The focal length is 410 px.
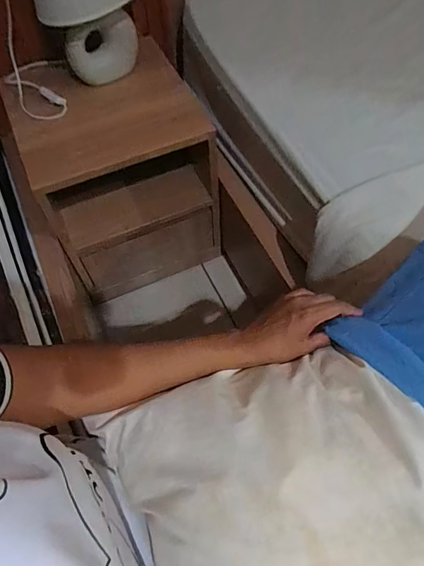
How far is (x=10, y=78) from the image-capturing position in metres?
1.00

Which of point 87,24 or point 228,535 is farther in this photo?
point 87,24

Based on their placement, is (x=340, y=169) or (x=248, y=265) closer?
(x=340, y=169)

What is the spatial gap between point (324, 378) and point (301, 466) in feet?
0.37

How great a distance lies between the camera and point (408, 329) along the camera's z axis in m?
0.45

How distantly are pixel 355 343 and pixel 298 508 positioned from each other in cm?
20.2

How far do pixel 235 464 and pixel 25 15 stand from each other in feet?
3.27

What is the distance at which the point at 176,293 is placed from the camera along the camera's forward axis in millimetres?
1221

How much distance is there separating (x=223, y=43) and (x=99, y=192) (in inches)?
23.14

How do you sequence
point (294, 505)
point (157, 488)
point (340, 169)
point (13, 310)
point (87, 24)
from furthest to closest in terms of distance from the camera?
point (340, 169) > point (87, 24) > point (13, 310) > point (157, 488) > point (294, 505)

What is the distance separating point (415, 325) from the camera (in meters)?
0.45

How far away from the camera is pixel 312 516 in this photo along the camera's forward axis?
315 mm

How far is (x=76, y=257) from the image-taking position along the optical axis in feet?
3.38

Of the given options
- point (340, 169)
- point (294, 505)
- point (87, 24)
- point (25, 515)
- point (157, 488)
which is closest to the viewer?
point (25, 515)

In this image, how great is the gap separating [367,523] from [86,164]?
2.539 feet

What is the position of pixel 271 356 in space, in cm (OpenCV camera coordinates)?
(6.7, 8.3, 45.7)

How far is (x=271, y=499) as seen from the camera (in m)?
0.33

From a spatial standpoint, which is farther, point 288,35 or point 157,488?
point 288,35

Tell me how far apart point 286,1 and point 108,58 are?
1.679 ft

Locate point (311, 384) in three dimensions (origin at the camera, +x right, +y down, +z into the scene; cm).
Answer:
(10.0, 10.3, 40.8)

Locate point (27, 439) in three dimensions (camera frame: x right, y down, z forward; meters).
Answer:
(-0.125, 0.107, 0.276)

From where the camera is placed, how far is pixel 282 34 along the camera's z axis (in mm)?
1225

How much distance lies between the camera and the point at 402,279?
49.4 centimetres
